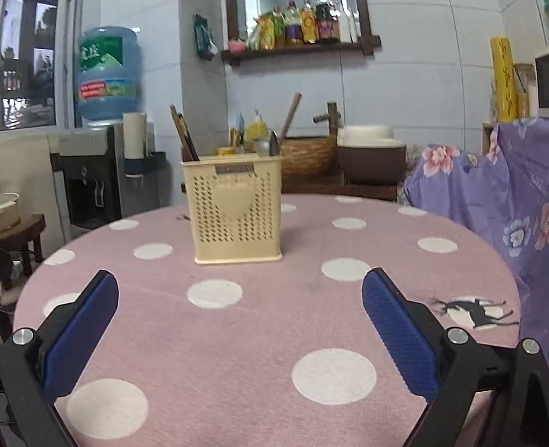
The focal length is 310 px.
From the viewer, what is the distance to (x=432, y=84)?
3.830 ft

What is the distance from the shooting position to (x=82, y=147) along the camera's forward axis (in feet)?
3.18

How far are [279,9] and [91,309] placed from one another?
59.59 inches

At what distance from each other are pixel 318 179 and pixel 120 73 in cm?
86.5

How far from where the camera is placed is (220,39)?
1.33 meters

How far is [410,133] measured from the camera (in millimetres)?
1274

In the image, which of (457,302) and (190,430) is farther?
(457,302)

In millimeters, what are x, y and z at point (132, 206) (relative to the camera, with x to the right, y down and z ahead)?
(-558, -56, 1114)

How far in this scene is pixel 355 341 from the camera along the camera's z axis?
0.28 metres

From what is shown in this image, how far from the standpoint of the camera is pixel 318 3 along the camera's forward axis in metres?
1.11

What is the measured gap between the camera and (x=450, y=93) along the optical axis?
3.785 feet

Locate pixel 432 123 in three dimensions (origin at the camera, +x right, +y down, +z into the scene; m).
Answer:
(0.748, -0.431, 1.227)

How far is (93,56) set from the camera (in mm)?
889

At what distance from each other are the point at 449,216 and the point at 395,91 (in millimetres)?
709

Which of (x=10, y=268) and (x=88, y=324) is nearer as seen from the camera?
(x=88, y=324)

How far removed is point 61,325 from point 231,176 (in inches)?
14.16

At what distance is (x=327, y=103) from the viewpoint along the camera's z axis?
1339mm

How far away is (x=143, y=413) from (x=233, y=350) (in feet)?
0.35

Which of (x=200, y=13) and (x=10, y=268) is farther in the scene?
(x=200, y=13)

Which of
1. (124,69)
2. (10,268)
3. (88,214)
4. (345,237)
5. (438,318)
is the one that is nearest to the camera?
(10,268)

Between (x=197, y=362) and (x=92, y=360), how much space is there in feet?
0.34

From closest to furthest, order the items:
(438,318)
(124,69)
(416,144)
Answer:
(438,318) < (124,69) < (416,144)

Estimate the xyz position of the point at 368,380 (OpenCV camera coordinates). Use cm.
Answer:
(8.1, 13.3, 22.5)
